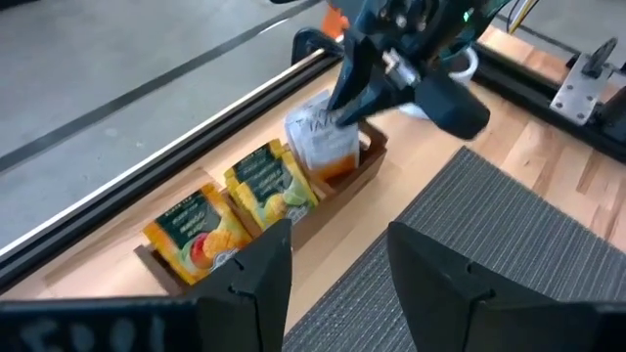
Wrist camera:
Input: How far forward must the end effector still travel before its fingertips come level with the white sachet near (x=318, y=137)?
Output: About 221 millimetres along the axis.
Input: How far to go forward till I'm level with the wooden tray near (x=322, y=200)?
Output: The wooden tray near (x=322, y=200): 176 millimetres.
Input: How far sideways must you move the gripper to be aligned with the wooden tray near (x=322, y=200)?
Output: 5 millimetres to the left, approximately.
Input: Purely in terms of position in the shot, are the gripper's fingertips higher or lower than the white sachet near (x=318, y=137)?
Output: In the shot, the gripper's fingertips appear lower than the white sachet near (x=318, y=137).
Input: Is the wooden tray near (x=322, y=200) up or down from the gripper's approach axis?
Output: Go down.
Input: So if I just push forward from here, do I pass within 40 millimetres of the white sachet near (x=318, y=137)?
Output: yes
